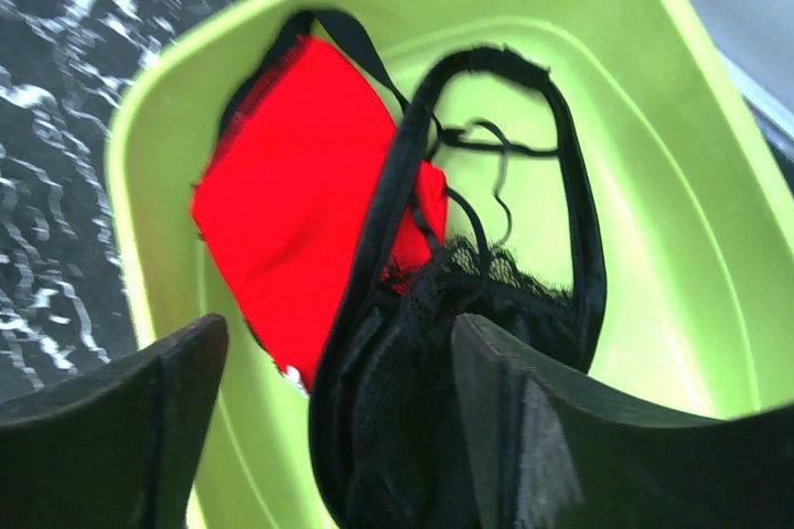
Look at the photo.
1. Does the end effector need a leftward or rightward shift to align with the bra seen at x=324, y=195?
left
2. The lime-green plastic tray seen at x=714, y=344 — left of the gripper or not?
no
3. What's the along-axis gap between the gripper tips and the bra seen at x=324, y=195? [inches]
4.3 in
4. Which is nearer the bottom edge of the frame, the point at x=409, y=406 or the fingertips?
the point at x=409, y=406
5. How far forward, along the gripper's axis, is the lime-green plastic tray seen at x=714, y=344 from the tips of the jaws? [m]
0.038 m
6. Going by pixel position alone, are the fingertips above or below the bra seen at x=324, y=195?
below
